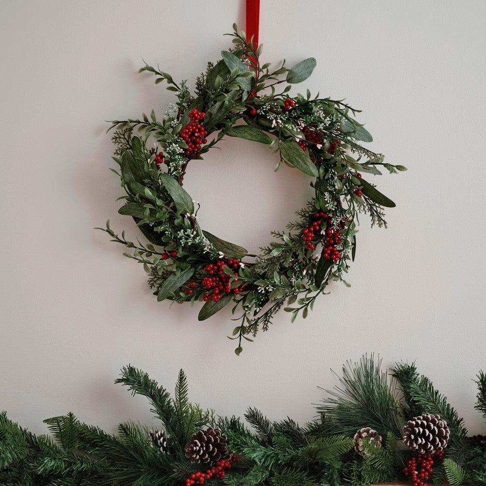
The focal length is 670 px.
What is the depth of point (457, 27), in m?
0.99
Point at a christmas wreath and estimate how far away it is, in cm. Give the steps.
Location: (296, 148)
Opposite edges: (240, 350), (243, 32)
Apparent size = sqrt((243 - 240)**2 + (350 - 32)**2) = 318 px
Actual size ~ 45.7 cm
Depth = focal length * actual size / apparent size = 670 * 45.7 / 318 = 96.3 cm
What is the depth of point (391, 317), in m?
1.01
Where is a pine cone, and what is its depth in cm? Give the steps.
Location: (426, 433)
Opposite edges: (403, 434), (449, 433)
Apparent size = sqrt((449 - 403)**2 + (434 - 433)**2) = 46 px
Actual size ~ 6.4 cm
Depth = focal length * actual size / apparent size = 670 * 6.4 / 46 = 93.2 cm
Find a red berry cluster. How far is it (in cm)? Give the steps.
Location: (194, 133)
Opposite edges: (192, 157), (195, 108)
Apparent size = sqrt((195 - 192)**2 + (157 - 108)**2) = 49 px
Actual size ~ 6.9 cm
Depth = focal length * actual size / apparent size = 670 * 6.9 / 49 = 94.3 cm
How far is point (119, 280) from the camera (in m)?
1.02
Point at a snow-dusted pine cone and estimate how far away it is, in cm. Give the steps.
Location: (207, 446)
Opposite edges: (184, 450), (227, 442)
Apparent size = sqrt((227 - 184)**2 + (450 - 442)**2) = 44 px
Actual size ~ 6.2 cm
Depth = focal length * actual size / apparent size = 670 * 6.2 / 44 = 94.4 cm
